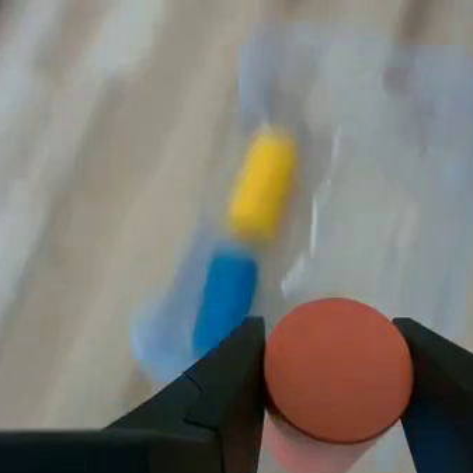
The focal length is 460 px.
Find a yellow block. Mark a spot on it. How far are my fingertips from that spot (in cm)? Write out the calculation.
Where the fingertips would meet: at (332, 337), depth ≈ 11.0 cm
Yellow block: at (260, 195), depth ≈ 26.8 cm
Ahead = object depth - fingertip depth = 26.8 - 11.0 = 15.8 cm
Right of the fingertips ≈ -2.8 cm
Down from the fingertips ≈ -5.5 cm
Distance = √(ahead² + right² + down²) = √(15.8² + (-2.8)² + (-5.5)²) = 17.0 cm
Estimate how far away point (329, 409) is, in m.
0.073
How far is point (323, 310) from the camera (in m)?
0.084
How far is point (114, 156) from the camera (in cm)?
31.1
